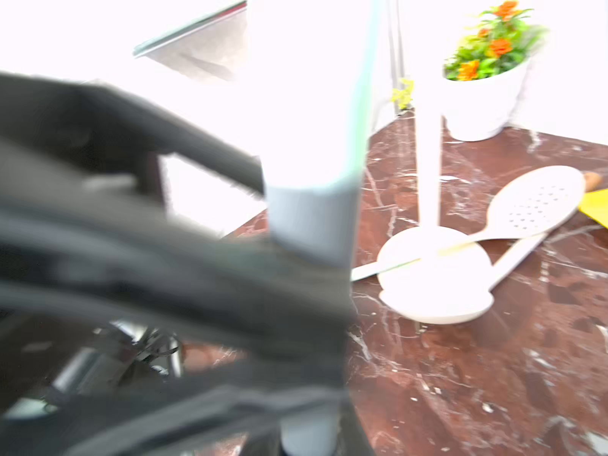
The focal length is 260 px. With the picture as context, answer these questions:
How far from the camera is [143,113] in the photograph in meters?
0.077

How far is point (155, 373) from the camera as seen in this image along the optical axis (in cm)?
38.2

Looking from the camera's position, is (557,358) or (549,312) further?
(549,312)

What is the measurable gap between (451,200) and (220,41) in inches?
19.53

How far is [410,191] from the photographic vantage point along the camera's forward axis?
470mm

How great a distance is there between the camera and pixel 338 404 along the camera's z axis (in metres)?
0.062

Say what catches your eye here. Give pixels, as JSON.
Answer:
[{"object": "mint handle", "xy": [312, 220]}]

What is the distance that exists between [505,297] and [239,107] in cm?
55.3

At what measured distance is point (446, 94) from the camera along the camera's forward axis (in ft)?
1.544

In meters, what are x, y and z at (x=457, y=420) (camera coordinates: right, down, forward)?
(0.147, 0.173, 0.245)

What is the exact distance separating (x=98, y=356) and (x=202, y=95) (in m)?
0.443

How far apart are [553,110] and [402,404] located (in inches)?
21.08

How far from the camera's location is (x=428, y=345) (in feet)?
0.969

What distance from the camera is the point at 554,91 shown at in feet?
1.451

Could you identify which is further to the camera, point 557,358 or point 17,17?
point 17,17

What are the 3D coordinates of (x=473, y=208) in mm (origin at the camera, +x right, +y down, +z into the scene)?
(264, -28, 400)

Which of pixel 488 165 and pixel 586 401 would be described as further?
pixel 488 165

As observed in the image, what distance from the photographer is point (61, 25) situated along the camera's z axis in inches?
15.01
